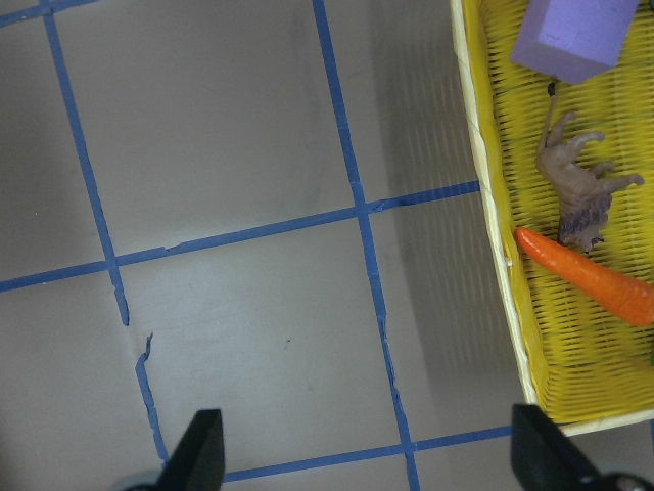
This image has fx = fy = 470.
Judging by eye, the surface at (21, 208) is 17.5 in from the camera.
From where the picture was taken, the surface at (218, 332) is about 17.8 in away.
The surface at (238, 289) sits 17.5 in from the camera.
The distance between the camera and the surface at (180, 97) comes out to 16.7 in.
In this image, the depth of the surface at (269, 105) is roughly 16.5 in.
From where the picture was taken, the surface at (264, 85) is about 16.4 in away.
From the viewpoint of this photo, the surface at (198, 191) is 17.1 in away.
